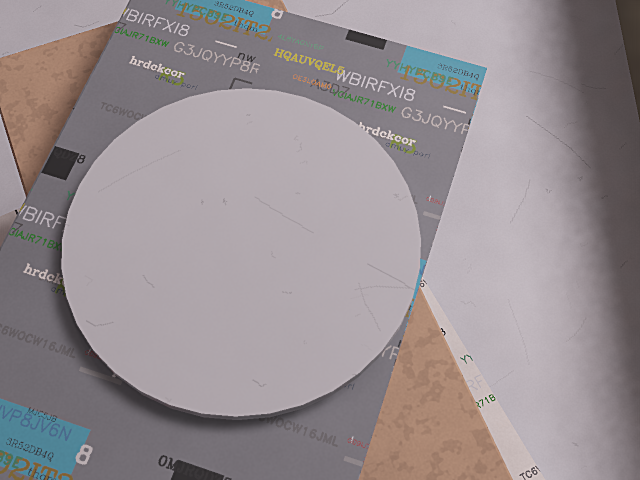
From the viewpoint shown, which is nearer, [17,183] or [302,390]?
[302,390]

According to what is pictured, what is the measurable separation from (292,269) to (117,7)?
9.93 inches

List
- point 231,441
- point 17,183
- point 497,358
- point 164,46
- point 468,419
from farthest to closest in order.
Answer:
point 17,183 > point 497,358 > point 164,46 > point 468,419 > point 231,441

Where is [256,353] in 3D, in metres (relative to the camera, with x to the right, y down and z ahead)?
(-0.017, 0.030, 0.254)

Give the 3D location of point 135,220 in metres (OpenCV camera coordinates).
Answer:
(-0.053, -0.006, 0.270)

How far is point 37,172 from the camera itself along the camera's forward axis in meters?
0.301

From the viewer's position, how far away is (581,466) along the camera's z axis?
0.374m

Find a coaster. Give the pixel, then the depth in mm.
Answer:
[241, 253], 266 mm

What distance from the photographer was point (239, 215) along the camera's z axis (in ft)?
0.890

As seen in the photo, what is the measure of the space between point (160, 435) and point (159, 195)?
69 millimetres

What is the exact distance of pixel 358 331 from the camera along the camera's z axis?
25.7cm

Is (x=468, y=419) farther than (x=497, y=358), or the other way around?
(x=497, y=358)

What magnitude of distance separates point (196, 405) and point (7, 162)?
0.225 metres

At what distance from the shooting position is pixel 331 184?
276 millimetres

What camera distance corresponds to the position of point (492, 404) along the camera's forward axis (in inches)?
14.52

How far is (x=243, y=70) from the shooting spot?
0.974ft

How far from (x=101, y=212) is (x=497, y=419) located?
179 millimetres

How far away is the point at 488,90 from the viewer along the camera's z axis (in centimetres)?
44.7
